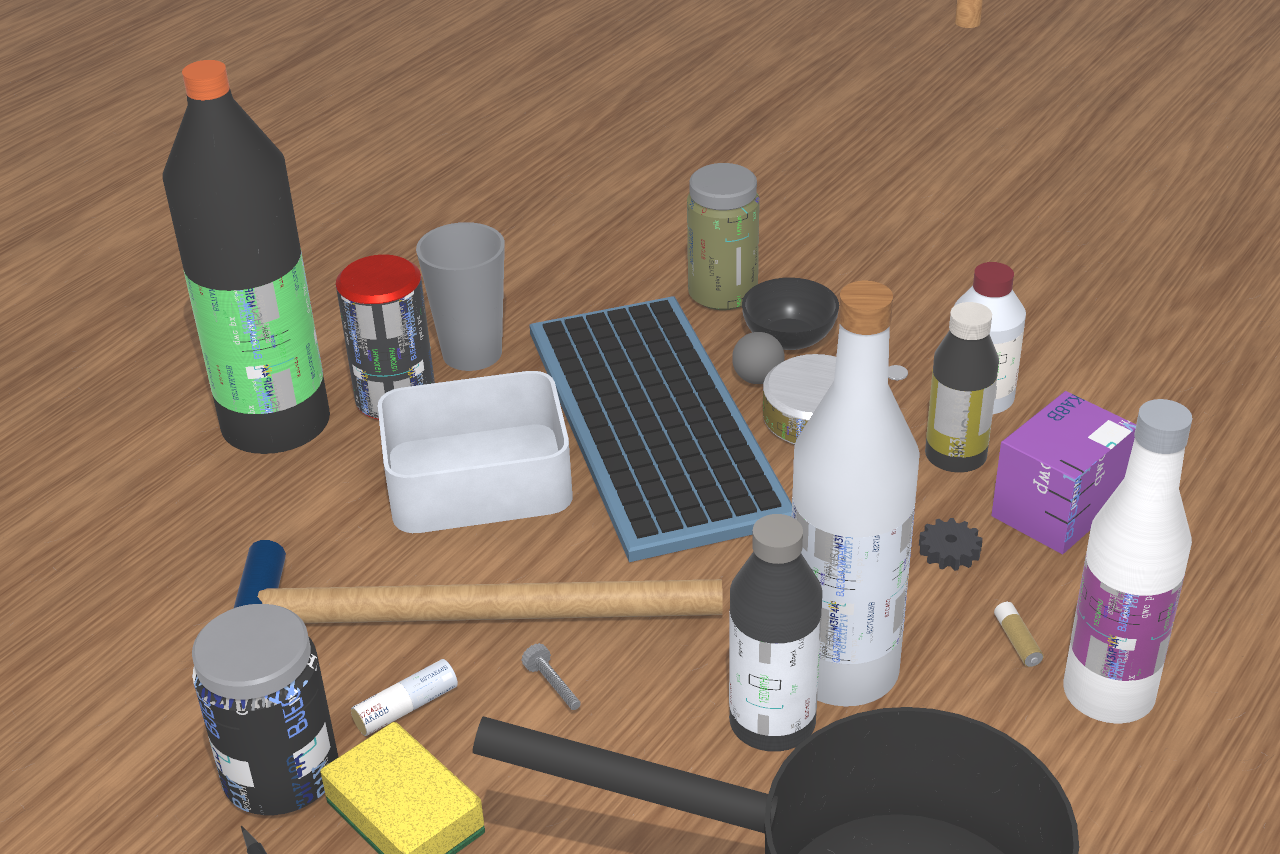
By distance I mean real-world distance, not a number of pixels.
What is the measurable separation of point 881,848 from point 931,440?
377 millimetres

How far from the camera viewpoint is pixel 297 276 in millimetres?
1297

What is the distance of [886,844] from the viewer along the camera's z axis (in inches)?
41.12

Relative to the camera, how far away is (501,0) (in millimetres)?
2008

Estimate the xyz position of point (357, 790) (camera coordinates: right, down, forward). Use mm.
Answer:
(-173, 222, 1054)

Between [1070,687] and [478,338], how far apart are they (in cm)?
56.1

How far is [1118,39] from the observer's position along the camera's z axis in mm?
1884

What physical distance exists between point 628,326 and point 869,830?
21.36 inches

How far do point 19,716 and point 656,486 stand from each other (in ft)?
1.552

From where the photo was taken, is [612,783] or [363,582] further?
[363,582]

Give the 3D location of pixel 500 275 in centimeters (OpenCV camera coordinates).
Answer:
(-11.3, -12.3, 139.8)

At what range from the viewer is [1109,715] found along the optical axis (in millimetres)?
1116

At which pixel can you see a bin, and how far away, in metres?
[475,438], 1.366 metres

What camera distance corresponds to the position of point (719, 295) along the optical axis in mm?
1484

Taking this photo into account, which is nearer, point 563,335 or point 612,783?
point 612,783

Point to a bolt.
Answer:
[540, 662]

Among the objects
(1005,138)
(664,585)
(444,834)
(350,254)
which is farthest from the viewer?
(1005,138)

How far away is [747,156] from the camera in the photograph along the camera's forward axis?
5.603ft

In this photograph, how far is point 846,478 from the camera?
1021mm
